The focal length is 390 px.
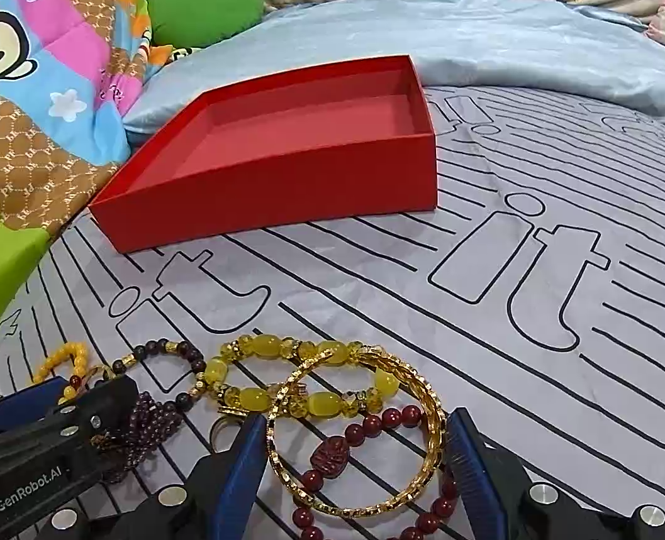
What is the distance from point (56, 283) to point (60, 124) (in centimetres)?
29.5

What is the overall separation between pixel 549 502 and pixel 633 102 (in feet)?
1.65

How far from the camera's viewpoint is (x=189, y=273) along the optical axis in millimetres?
238

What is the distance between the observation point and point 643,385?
0.405 feet

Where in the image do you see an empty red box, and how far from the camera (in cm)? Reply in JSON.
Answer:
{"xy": [287, 177], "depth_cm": 22.2}

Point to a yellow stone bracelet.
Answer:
[262,396]

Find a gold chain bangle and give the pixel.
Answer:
(433, 422)

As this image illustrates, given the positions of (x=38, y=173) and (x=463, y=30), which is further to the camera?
(x=463, y=30)

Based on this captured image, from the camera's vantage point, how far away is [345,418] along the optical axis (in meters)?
0.15

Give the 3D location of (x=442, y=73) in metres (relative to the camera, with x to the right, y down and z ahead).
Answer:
(0.121, -0.230, 0.398)

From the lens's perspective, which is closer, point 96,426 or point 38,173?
point 96,426

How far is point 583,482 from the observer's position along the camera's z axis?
10.5cm

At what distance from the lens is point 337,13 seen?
2.857 ft

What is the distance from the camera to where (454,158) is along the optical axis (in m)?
0.28

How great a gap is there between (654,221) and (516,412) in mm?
176

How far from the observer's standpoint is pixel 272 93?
414 mm

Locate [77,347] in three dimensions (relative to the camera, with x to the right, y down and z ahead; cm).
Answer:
(-16.3, 4.3, 20.6)

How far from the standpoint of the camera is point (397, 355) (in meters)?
0.17

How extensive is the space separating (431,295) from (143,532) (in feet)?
0.52

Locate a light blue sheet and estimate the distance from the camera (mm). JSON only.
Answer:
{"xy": [545, 46], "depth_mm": 443}
